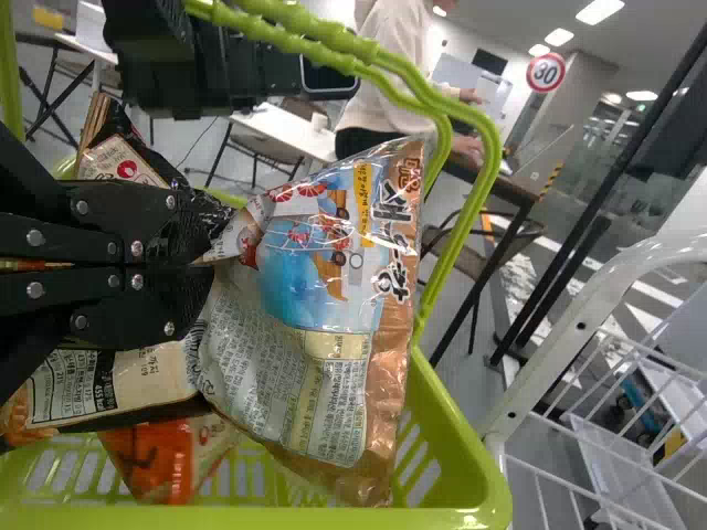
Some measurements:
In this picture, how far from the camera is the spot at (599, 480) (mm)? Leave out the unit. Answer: 1650
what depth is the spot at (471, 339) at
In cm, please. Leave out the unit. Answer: 226.8
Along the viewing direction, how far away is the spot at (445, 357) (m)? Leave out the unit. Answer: 2.138
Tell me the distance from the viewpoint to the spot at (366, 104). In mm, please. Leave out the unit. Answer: 1474
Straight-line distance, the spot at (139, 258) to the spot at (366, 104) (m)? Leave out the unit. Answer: 1.450
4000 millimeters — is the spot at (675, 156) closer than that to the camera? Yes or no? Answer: Yes.
